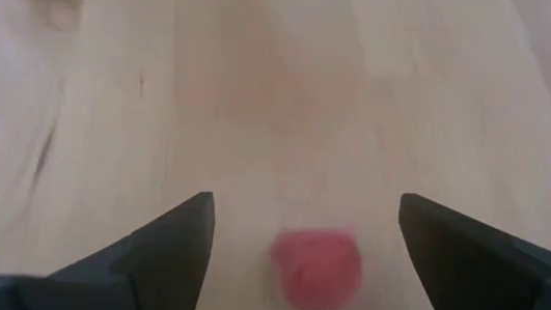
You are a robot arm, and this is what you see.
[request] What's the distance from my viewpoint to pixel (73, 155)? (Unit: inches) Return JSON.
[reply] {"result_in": 5.5}
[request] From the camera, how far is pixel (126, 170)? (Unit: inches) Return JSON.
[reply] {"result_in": 5.5}
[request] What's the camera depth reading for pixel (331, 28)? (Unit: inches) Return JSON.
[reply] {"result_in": 7.0}
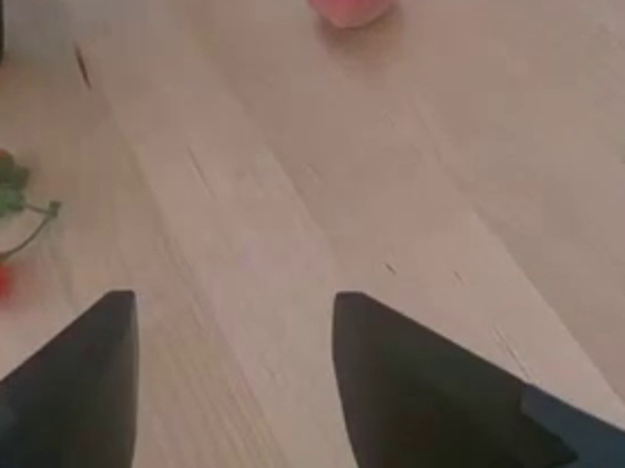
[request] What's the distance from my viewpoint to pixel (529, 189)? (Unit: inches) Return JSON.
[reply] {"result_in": 10.0}
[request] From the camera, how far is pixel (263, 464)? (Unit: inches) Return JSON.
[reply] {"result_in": 9.2}
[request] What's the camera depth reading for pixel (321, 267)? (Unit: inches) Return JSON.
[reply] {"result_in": 10.1}
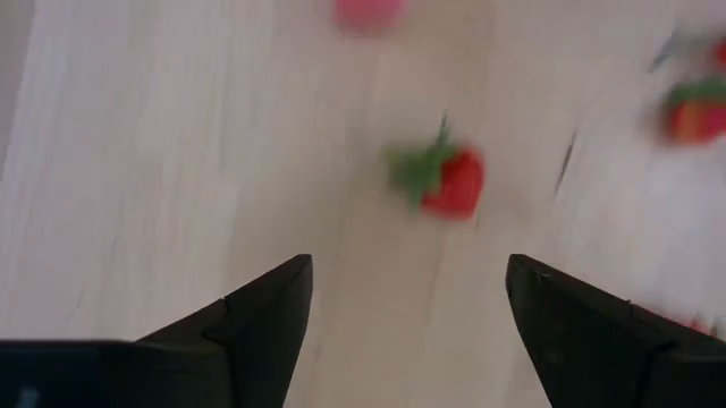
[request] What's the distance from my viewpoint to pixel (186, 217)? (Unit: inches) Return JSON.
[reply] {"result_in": 6.1}
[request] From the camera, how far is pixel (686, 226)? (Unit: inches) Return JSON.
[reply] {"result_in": 7.4}
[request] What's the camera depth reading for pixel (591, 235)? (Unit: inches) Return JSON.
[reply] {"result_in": 7.1}
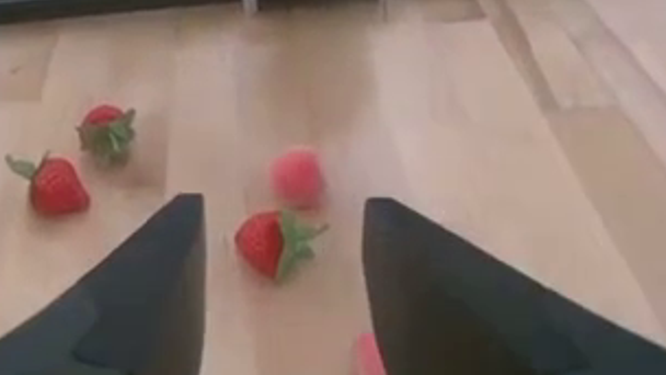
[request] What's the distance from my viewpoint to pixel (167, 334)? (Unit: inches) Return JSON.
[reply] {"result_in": 3.0}
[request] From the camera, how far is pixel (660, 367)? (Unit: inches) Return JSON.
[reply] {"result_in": 2.6}
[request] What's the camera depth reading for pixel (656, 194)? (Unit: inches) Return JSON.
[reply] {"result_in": 16.6}
